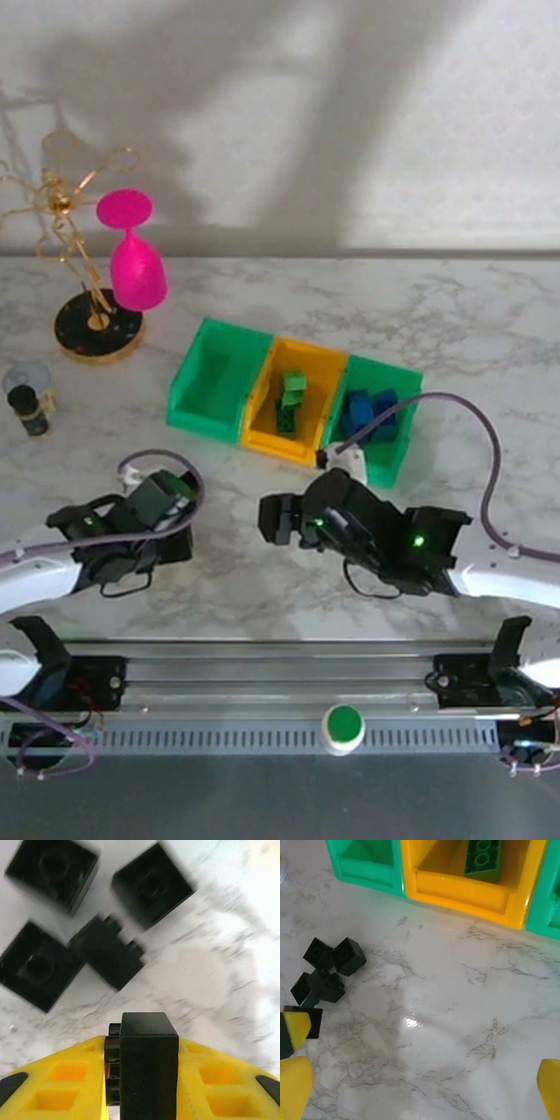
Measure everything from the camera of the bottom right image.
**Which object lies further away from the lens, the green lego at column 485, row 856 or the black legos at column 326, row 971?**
The black legos

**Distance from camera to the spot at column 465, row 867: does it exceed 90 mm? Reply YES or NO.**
YES

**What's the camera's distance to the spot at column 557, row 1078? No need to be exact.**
~79 mm

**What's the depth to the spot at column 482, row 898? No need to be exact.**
~184 mm

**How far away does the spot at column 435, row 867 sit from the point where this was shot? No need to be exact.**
~235 mm

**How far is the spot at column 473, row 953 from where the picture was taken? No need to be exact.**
~219 mm

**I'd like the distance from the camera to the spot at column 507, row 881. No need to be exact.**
~217 mm

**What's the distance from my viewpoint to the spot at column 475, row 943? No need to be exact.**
~221 mm

